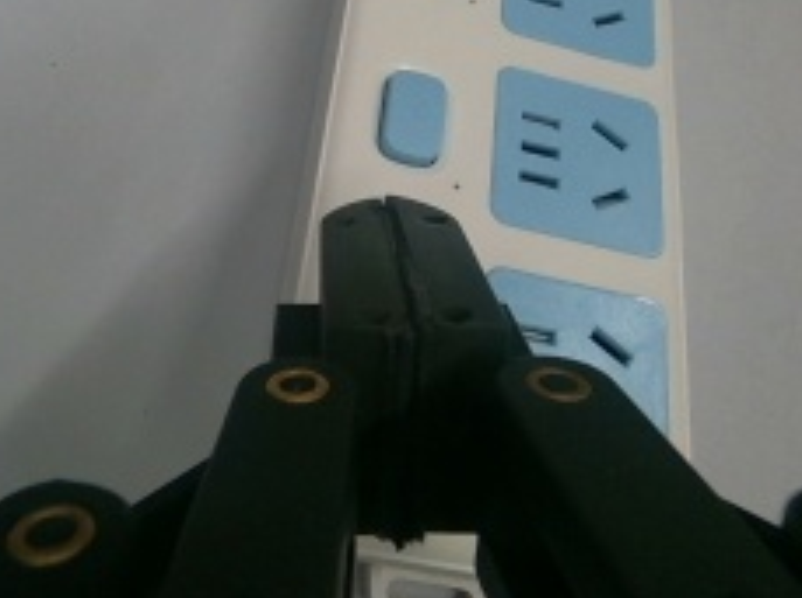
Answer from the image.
Width-wise, the small blue switch near column 411, row 117 comes in at 0.4 inches.
Measured from the camera, the power strip near column 495, row 110 is 5.7 inches away.
The small blue switch near column 411, row 117 sits 5.4 inches from the camera.
